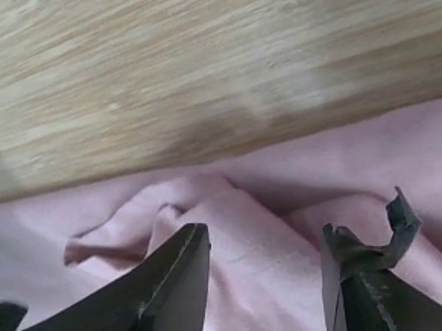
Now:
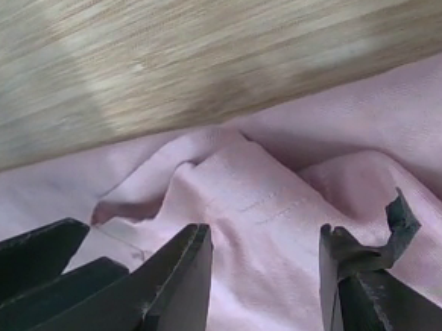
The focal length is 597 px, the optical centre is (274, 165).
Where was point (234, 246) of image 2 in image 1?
[221, 286]
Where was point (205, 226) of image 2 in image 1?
on the gripper
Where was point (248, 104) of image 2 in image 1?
[230, 144]
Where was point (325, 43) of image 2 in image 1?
[311, 84]
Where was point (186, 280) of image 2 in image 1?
on the gripper
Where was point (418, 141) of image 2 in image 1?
[411, 188]
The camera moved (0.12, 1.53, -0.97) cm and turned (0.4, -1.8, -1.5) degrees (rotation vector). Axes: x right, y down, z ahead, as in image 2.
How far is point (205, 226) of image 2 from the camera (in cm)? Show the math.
In image 1: it moves with the camera, so can't triangulate
Depth by eye ~ 14.4 cm
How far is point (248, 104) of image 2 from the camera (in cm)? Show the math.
In image 1: (230, 144)
Lens distortion: small
With the camera's turn undone = (230, 144) rotated by (-0.4, 1.8, 1.5) degrees = (249, 147)
Disparity in y = 147 - 104 = 43 px
Pixels from centre = 147 - 165 = -18 px
Depth = (focal length * move down - pixels from centre * move ahead) / disparity = (597 * 1.53 - (-18) * (-0.97)) / 43 = (913.41 - 17.46) / 43 = 895.95 / 43 = 20.8 cm
